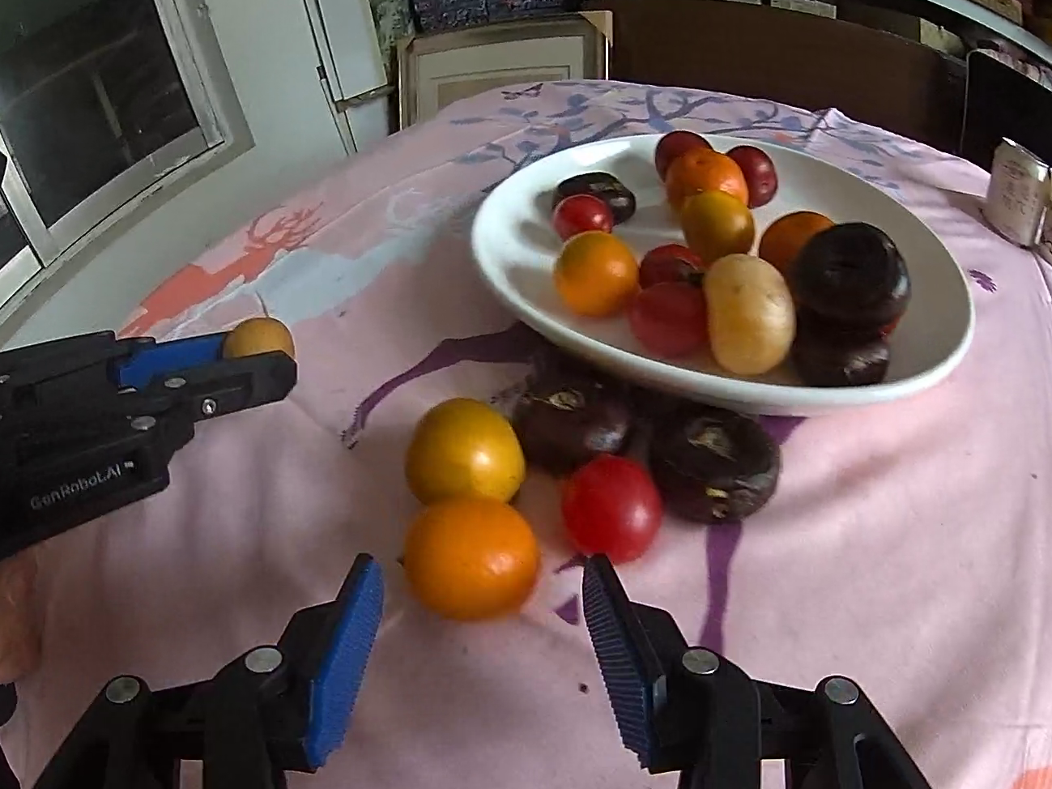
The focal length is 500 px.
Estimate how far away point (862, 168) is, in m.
0.306
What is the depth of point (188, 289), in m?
0.316
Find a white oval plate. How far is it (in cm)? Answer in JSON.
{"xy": [521, 244], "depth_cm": 24.7}
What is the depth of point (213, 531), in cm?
17.6
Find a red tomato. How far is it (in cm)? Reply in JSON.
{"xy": [611, 508], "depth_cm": 13.2}
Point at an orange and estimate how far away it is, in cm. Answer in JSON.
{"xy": [472, 557], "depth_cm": 11.8}
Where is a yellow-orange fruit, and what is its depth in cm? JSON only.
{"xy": [465, 450], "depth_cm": 14.3}
